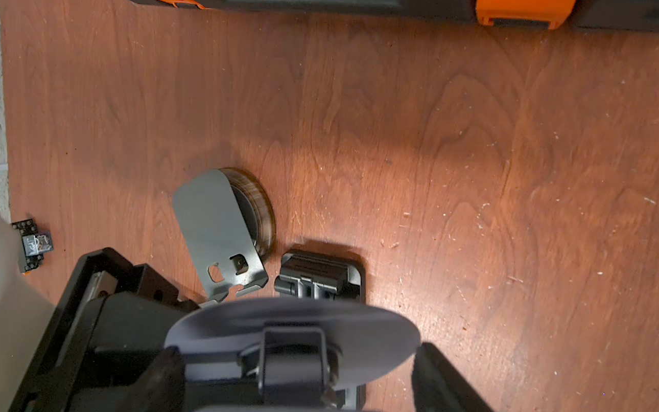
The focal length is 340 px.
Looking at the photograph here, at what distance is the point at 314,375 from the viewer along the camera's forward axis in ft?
0.315

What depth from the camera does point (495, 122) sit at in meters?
0.209

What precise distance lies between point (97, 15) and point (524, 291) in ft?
1.482

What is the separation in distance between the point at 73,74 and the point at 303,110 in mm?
313

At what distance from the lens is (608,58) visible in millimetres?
182

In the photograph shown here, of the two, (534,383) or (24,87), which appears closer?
(534,383)

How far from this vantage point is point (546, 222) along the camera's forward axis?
21.0 cm

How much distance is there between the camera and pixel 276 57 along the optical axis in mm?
259

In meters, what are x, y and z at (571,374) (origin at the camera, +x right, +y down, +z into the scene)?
(0.140, 0.090, 0.223)

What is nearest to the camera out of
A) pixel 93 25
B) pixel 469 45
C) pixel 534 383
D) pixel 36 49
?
pixel 469 45

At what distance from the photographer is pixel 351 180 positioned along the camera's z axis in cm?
25.5

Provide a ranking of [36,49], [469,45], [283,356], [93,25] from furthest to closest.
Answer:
[36,49] > [93,25] > [469,45] > [283,356]

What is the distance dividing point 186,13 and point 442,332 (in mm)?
318

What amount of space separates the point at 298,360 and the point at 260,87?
222 mm

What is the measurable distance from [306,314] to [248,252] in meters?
0.190

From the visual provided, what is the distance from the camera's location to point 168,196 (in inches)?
13.50

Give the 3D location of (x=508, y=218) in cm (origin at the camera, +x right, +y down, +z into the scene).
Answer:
(10.6, 0.6, 21.8)

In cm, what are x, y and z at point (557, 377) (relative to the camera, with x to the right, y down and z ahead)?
(13.3, 9.3, 22.7)

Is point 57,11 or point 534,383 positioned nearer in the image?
point 534,383

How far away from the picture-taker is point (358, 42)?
23.0cm

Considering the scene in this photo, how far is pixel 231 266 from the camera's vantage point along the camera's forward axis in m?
0.289

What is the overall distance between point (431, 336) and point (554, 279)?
0.274 feet

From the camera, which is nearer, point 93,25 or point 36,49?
point 93,25
